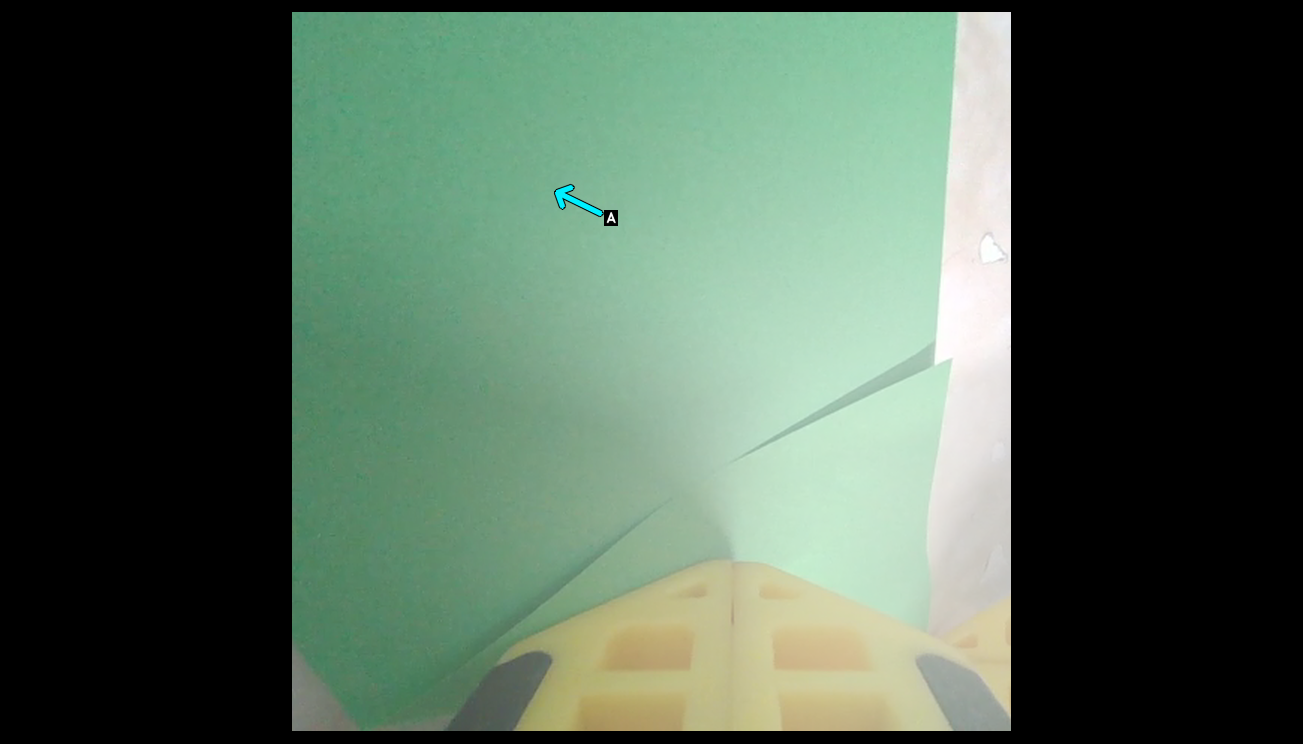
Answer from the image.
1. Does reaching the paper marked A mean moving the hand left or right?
left
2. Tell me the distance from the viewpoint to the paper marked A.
5.9 centimeters
